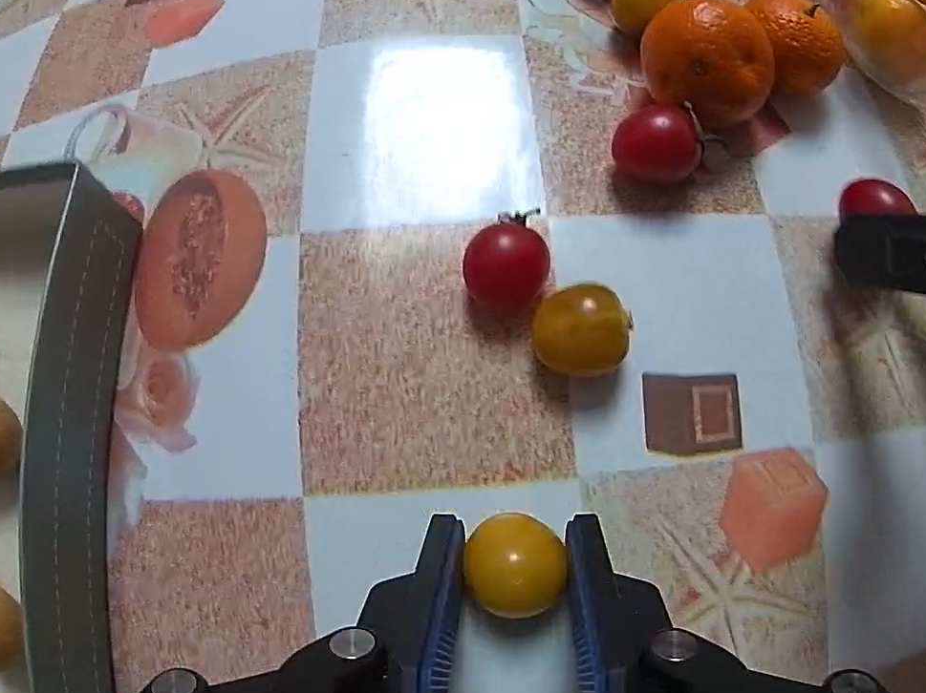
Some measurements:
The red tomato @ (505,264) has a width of 2.0 centimetres.
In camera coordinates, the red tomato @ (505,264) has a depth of 12.5 centimetres.
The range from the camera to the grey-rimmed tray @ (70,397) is 10.7 centimetres.
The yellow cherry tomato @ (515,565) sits 10.6 centimetres from the camera.
